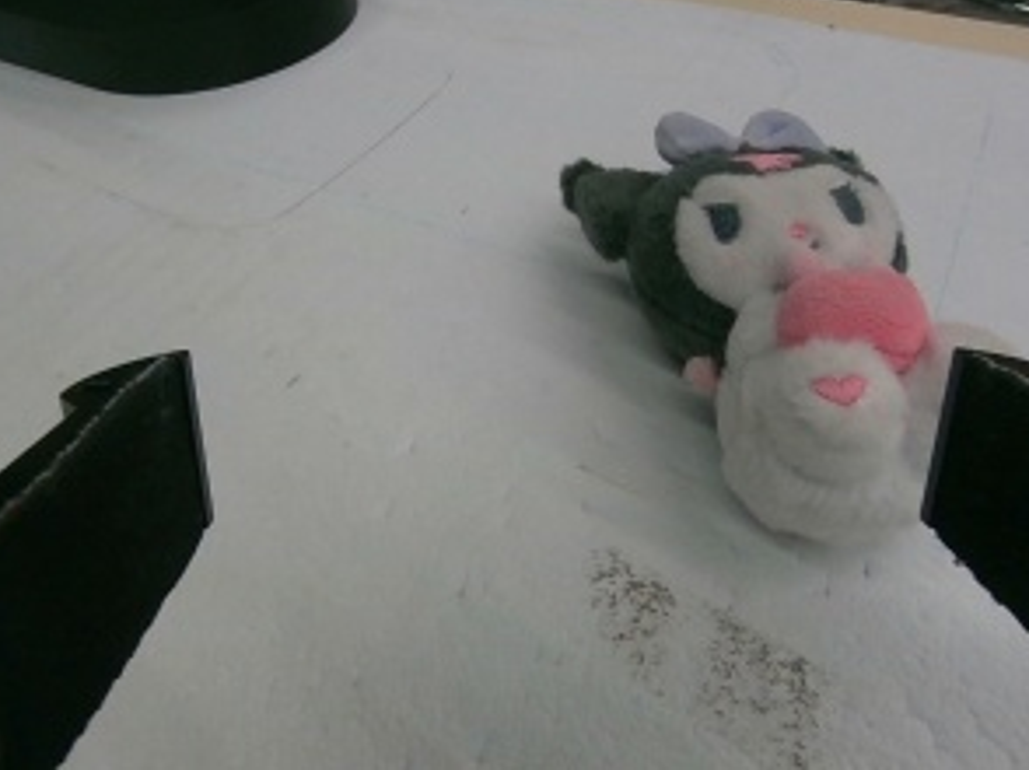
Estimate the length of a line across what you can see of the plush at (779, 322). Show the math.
Actual size ≈ 5.5 cm
Edges: (685, 376), (904, 251)
Size in the image = sqrt((904 - 685)^2 + (376 - 251)^2) = 252 px
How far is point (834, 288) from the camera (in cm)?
14.5
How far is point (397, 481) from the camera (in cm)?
18.6
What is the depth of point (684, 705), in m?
0.146
